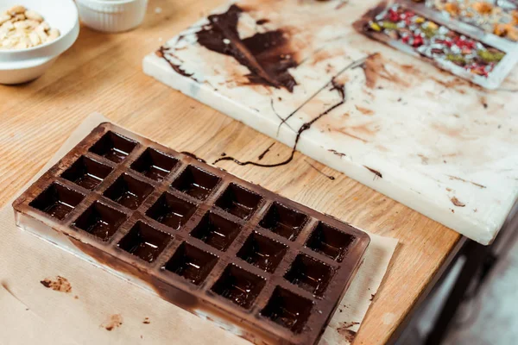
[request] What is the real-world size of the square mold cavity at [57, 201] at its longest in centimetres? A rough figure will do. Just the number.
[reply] 4
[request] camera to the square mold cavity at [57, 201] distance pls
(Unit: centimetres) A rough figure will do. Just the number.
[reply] 60
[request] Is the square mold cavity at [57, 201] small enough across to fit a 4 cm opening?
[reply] yes
